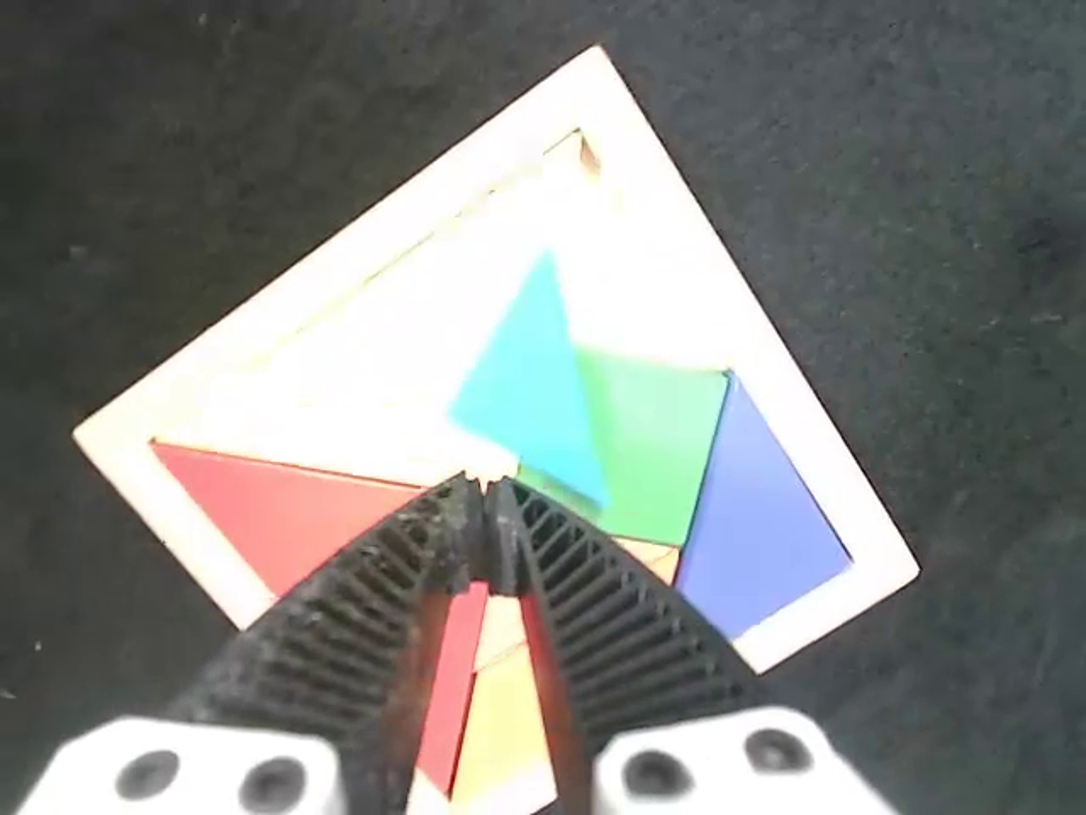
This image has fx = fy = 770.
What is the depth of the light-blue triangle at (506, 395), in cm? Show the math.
Physical size ≈ 2.7 cm
Edges: (448, 410), (582, 378)
Apparent size = √((582 − 448)² + (410 − 378)²) = 138 px
Distance from the camera = focal length × physical size / apparent size = 770 × 2.7 / 138 = 15.1 cm
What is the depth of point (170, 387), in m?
0.15
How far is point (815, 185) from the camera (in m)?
0.15
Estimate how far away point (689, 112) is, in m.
0.15
